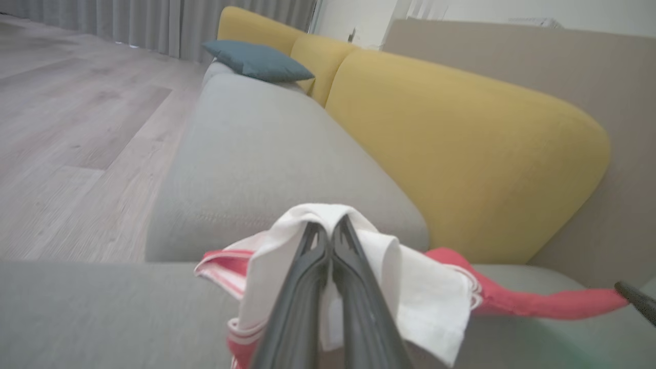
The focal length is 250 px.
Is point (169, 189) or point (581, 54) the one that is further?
point (581, 54)

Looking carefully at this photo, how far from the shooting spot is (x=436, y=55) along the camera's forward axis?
112.7 cm

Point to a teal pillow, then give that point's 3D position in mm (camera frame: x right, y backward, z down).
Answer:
(257,60), at (-372, -1305, -711)

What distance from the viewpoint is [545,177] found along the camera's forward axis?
1.566 ft

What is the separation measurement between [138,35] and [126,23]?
138 mm

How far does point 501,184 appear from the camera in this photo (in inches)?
19.83

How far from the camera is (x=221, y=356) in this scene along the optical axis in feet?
0.606

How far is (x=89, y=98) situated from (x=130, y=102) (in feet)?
0.617

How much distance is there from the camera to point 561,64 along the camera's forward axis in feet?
2.244

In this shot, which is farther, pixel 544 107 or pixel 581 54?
pixel 581 54

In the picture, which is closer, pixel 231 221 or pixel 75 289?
pixel 75 289

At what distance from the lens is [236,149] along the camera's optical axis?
52.0cm

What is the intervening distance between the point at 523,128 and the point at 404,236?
12.52 inches

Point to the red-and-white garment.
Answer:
(512, 303)

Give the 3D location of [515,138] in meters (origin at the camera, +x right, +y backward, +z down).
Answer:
(0.374, -0.490, -0.115)

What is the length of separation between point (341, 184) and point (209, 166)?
258 mm

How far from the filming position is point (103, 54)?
2030 mm

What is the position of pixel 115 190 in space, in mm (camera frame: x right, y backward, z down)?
(-697, -798, -16)

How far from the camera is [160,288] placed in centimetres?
22.7

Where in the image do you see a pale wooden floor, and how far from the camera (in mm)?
[77,128], 1005 mm
